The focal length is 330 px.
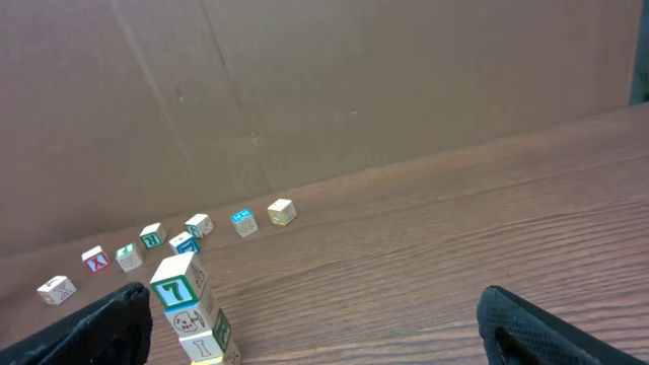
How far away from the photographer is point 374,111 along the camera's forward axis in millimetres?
592

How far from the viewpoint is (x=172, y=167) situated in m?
0.66

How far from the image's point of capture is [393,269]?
1.216ft

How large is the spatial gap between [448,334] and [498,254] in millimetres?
115

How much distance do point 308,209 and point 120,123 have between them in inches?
15.77

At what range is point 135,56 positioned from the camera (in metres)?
0.57

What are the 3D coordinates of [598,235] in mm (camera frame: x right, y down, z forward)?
(282, 56, 332)

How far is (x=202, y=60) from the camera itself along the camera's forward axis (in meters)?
0.57

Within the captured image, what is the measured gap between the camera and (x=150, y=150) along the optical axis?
0.64 metres

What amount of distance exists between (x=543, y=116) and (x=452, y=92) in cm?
17.2

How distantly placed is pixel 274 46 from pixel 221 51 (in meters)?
0.09

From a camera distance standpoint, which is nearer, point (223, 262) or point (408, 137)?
point (223, 262)

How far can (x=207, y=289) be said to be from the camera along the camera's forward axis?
287mm

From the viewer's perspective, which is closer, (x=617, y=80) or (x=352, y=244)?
(x=352, y=244)

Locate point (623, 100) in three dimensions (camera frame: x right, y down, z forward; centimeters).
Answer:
(52.6, -14.0, 56.9)

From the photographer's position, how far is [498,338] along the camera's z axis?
0.09 meters

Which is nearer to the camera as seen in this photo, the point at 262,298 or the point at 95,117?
the point at 262,298

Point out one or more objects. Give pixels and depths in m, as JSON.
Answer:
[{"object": "cardboard wall", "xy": [305, 101], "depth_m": 0.590}]
